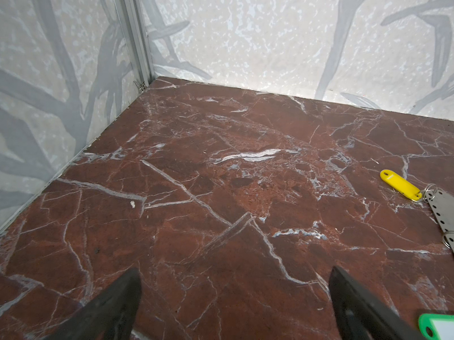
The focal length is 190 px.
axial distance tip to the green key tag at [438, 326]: 19 millimeters
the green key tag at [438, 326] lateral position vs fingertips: right by 161 millimeters
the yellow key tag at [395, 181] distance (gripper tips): 266 millimeters
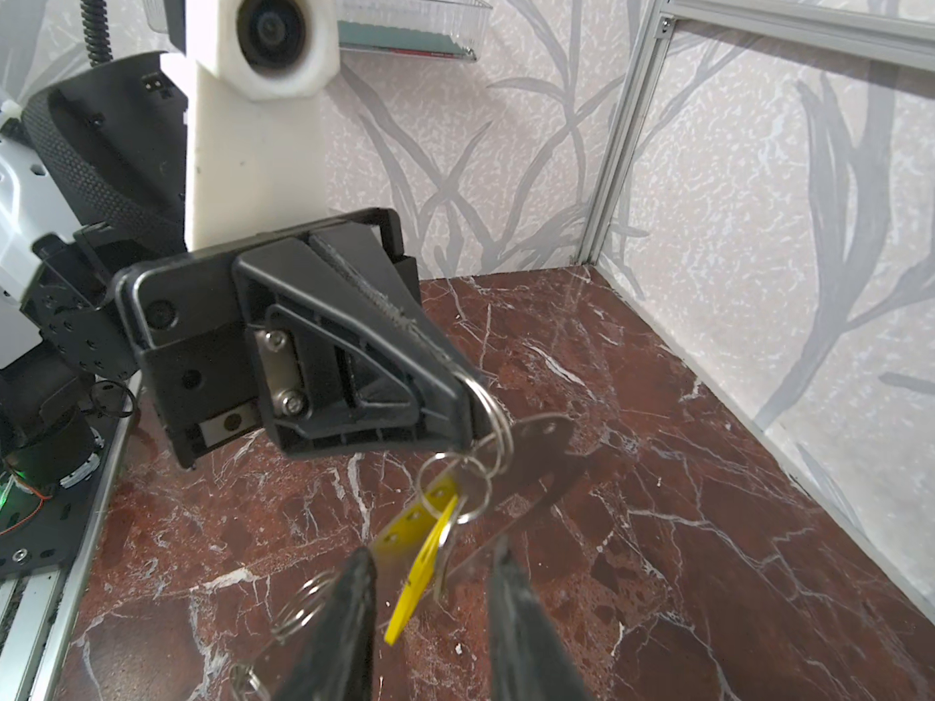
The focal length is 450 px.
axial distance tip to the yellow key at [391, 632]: 66 millimeters
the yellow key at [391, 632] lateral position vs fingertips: left by 15 millimeters
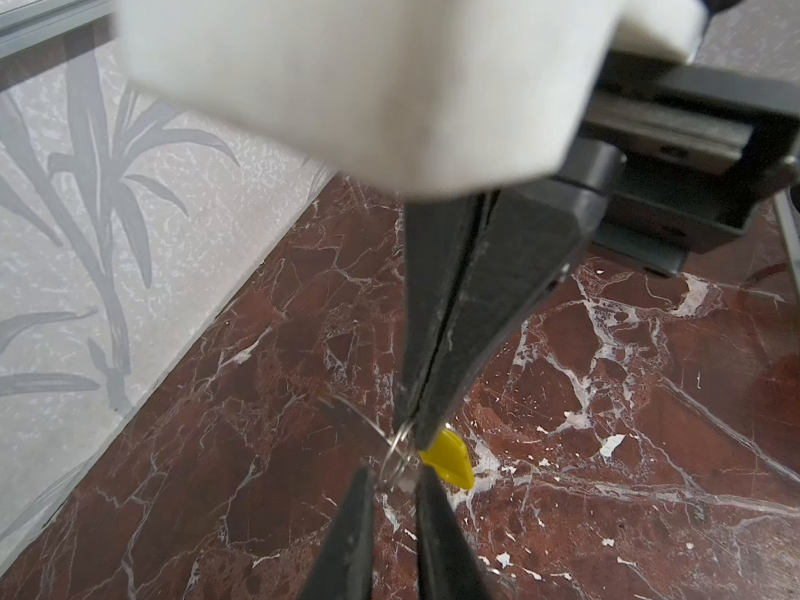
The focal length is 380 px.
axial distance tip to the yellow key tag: 26 millimeters
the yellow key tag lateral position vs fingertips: right by 19 millimeters
